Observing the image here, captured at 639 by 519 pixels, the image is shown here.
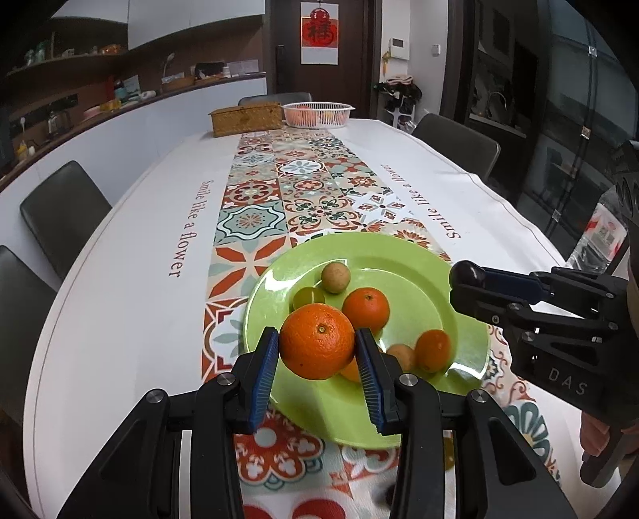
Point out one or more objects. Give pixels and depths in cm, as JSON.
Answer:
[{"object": "woven box", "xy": [247, 117], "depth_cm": 70.8}, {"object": "patterned runner", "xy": [296, 192], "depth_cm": 39.0}, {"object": "green plate", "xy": [403, 267], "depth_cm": 25.0}]

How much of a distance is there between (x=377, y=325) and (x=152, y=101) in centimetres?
199.3

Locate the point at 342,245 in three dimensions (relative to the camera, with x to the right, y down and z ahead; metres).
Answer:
(0.028, -0.028, 0.264)

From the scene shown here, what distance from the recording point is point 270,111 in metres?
0.712

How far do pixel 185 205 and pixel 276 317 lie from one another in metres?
0.305

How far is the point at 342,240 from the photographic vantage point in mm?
268

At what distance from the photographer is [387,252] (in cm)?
26.0

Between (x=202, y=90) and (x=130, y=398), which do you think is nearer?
(x=130, y=398)

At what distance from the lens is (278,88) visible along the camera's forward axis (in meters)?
1.700

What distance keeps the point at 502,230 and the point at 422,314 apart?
281mm

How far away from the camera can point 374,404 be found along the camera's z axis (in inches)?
2.89

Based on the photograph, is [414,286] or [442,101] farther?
[442,101]

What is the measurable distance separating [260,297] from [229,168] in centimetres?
40.2

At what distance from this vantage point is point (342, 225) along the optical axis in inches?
12.69

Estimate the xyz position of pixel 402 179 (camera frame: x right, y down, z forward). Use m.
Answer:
(0.170, -0.181, 0.443)

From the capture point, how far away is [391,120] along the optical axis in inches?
68.60

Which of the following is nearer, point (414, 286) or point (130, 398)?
point (130, 398)

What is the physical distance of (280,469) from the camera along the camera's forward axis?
0.127m
